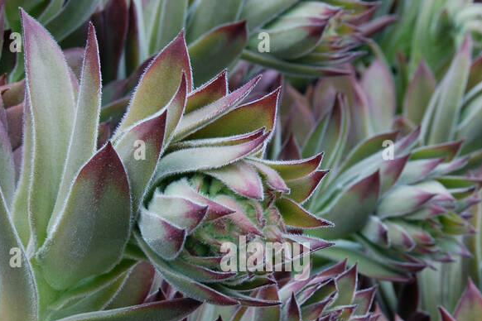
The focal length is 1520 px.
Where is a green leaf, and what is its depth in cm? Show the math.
Position in the image: (44, 126)
Edges: (40, 243), (44, 29)
Apparent size = √((44 - 40)² + (243 - 29)²) = 214 px
Real size ≈ 6.0 cm
Distance from the camera = focal length × real size / apparent size = 1520 × 6.0 / 214 = 42.6 cm
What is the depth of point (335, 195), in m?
0.570
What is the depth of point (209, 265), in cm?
39.2
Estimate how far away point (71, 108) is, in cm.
42.4
